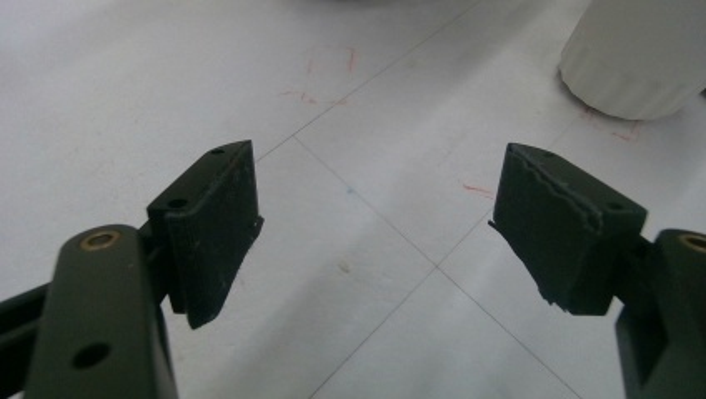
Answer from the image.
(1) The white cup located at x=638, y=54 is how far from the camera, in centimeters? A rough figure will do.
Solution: approx. 15 cm
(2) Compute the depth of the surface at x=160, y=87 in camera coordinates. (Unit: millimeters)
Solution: approx. 194 mm
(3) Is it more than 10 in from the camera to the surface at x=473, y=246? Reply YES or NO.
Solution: NO
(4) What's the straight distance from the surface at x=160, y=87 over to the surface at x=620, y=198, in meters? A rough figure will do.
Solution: approx. 0.21 m
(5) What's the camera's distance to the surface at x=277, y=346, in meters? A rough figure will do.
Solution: approx. 0.13 m
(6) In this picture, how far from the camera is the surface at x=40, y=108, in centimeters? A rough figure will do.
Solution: approx. 19 cm
